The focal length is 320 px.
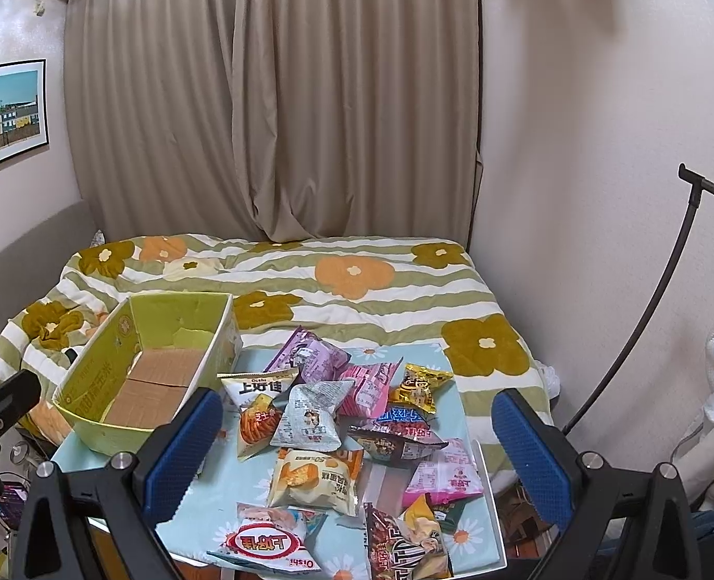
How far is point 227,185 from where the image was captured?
1296 mm

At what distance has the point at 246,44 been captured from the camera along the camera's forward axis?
0.942m

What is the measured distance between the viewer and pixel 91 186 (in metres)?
1.145

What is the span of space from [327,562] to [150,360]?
1.464 ft

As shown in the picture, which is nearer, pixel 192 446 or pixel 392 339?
pixel 192 446

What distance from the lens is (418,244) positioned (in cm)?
131.5

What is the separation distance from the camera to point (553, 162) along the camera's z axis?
744mm

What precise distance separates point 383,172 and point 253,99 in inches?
26.14

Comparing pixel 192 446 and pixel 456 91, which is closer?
pixel 192 446

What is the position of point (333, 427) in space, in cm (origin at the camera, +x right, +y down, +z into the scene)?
(-2.8, 15.9, 34.6)

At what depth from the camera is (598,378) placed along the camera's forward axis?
597 millimetres

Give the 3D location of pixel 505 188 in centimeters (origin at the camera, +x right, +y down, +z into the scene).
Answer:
(56.6, -39.1, 108.3)

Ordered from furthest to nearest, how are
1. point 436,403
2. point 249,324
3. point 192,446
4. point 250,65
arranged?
point 250,65
point 249,324
point 436,403
point 192,446

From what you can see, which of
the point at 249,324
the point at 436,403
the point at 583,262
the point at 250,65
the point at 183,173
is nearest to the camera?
the point at 436,403

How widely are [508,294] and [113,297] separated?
1.510 m

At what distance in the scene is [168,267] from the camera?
43.96 inches

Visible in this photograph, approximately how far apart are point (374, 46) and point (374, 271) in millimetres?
922

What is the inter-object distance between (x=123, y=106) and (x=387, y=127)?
125.5cm

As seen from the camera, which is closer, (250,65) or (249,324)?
(249,324)

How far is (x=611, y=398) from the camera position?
54.2 cm

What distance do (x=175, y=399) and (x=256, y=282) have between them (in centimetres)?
68.0

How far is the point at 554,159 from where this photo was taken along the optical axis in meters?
0.732

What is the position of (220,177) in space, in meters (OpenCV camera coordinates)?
(-0.608, -0.506, 1.275)
